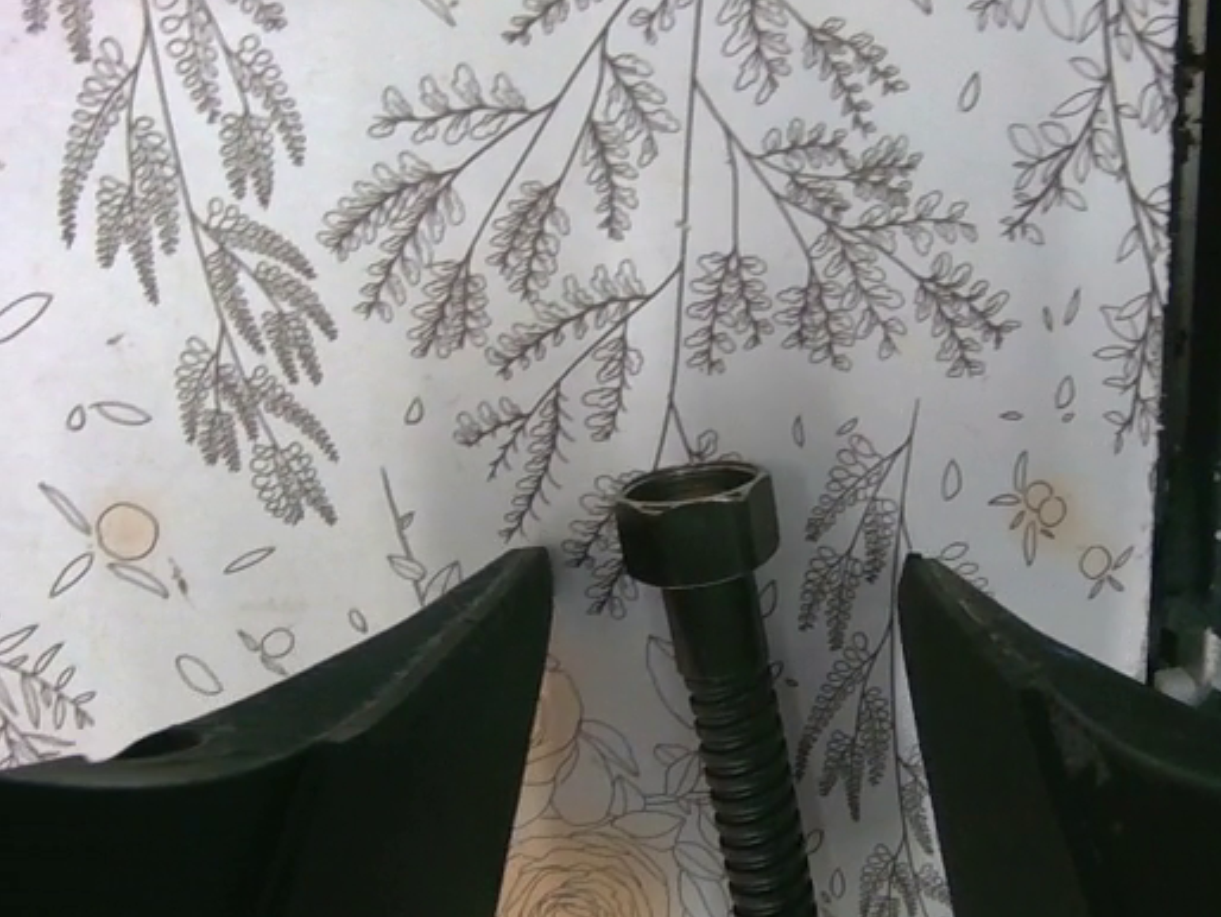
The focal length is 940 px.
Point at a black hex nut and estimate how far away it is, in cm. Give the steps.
Position in the image: (694, 523)
Endpoints: (620, 535), (775, 515)
Size in the image = sqrt((775 - 620)^2 + (535 - 515)^2) = 156 px
True size ≈ 2.3 cm
Depth = focal length * true size / size in the image = 940 * 2.3 / 156 = 13.9 cm
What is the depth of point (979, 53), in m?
0.141
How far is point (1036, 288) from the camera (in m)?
0.150
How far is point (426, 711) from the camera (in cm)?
9.5
